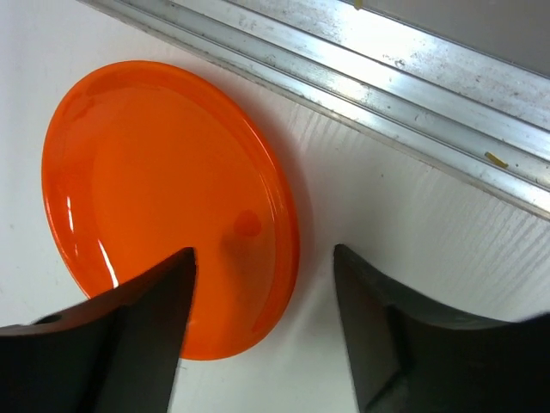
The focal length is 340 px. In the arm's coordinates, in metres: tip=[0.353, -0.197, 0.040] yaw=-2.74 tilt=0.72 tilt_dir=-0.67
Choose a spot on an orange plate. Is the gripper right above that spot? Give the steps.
Orange plate: at (157, 168)
Going straight down, the gripper lands at: (270, 248)
Error right in the picture ≈ -0.058 m
Error up in the picture ≈ 0.034 m
Picture right, in the arm's axes = (cos(yaw), sin(yaw)) = (cos(-2.74), sin(-2.74)) = (-0.920, -0.391)
Picture up, in the arm's axes = (-sin(yaw), cos(yaw)) = (0.391, -0.920)
Move = error right · picture right + error up · picture up = -0.058 · (-0.920, -0.391) + 0.034 · (0.391, -0.920) = (0.067, -0.009) m
New position = tip + move = (0.353, -0.197) + (0.067, -0.009) = (0.420, -0.206) m
Distance to move = √(0.067² + (-0.009)²) = 0.068 m
Lined up (within 0.02 m)? 0.068 ≥ 0.02, so no
